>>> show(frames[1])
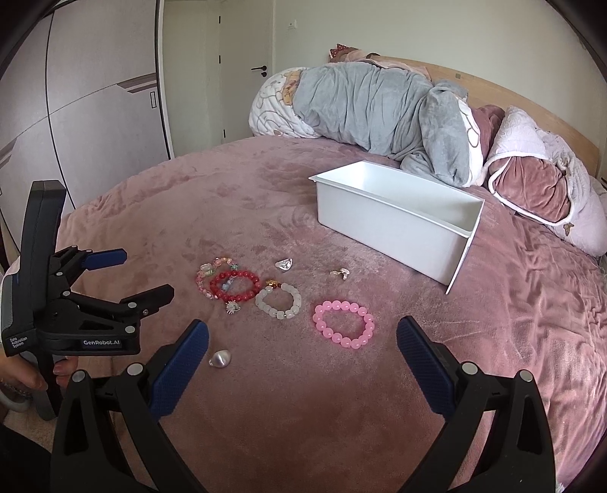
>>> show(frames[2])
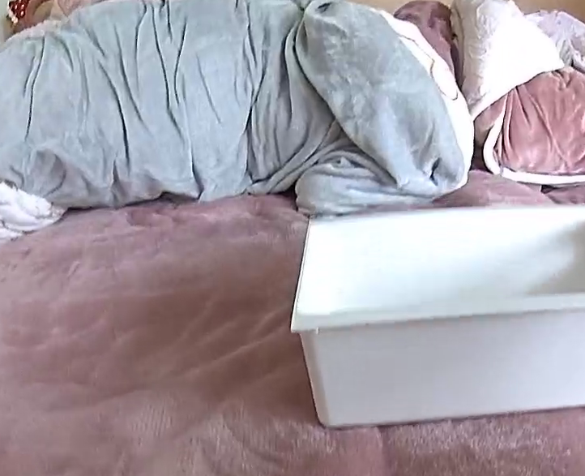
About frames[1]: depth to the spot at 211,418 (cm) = 18
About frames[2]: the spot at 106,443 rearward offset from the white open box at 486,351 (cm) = 5
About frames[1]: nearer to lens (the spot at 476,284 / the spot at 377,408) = spot at 377,408
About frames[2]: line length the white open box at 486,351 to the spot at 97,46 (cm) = 82
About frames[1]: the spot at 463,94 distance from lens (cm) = 75
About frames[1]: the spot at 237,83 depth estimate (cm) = 189
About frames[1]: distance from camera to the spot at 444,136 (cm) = 56
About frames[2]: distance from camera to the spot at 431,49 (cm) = 76
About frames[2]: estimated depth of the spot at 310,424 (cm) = 35
